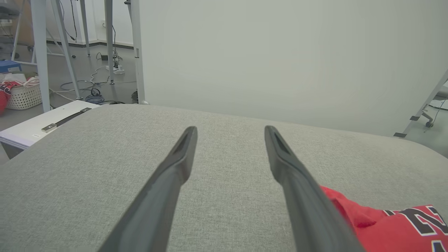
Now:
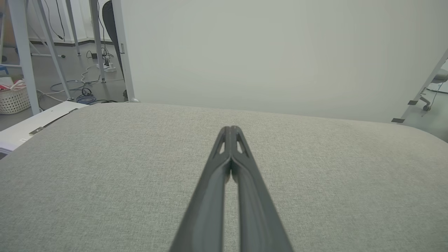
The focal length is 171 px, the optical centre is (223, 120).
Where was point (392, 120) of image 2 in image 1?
[395, 134]
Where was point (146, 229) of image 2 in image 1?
hidden
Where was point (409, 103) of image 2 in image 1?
[411, 118]
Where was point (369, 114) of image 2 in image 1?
[372, 128]
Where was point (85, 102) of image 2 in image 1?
[94, 102]
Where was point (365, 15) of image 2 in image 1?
[371, 33]
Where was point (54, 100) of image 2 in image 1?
[63, 98]
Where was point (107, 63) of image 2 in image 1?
[116, 66]
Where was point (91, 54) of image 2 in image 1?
[101, 56]
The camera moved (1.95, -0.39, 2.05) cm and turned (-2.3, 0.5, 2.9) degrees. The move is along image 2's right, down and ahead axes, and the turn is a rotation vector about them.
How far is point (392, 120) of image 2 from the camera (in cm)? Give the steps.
Match in image 1: (395, 134)
Lens distortion: too large to triangulate
Estimated depth ~ 72.4 cm
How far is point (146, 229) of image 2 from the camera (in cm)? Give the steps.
Match in image 1: hidden, so can't triangulate
Estimated depth ~ 18.7 cm
